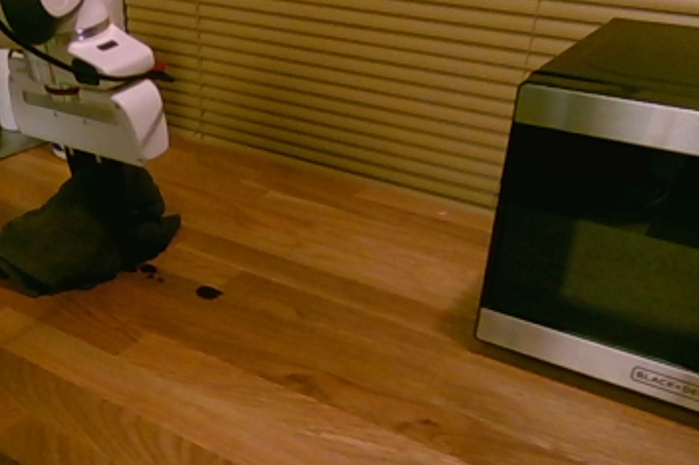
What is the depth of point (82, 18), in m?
0.701
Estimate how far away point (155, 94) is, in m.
0.725
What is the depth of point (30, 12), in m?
0.608
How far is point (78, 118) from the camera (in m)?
0.766
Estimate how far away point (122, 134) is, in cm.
73.4
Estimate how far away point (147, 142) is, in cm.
72.6
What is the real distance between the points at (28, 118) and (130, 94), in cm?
16.7
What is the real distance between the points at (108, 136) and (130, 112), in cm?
5.2
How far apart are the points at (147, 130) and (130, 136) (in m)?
0.018
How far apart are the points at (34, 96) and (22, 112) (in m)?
0.032
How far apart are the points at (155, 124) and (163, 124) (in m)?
0.011
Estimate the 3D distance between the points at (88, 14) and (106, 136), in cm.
10.9
